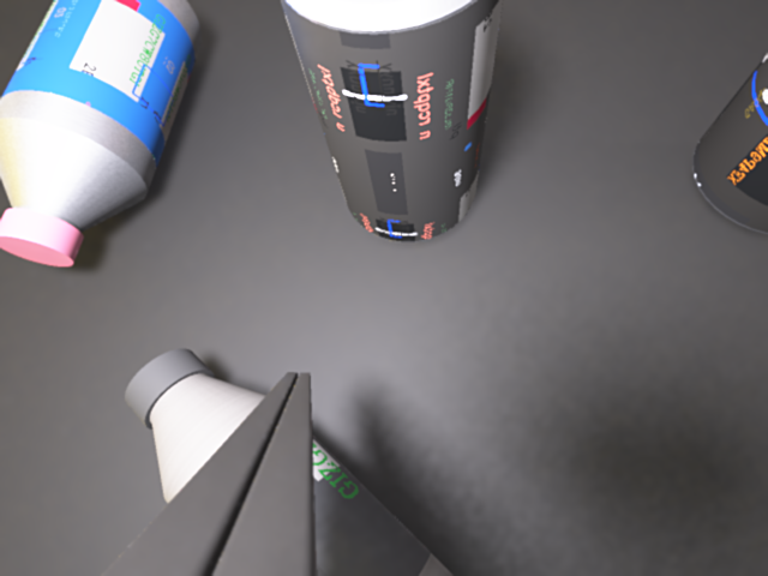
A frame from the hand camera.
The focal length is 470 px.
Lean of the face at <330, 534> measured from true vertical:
64 deg
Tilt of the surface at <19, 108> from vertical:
89 deg
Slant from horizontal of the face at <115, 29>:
37 deg
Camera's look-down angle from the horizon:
67 deg
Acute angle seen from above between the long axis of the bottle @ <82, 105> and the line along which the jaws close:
83 deg
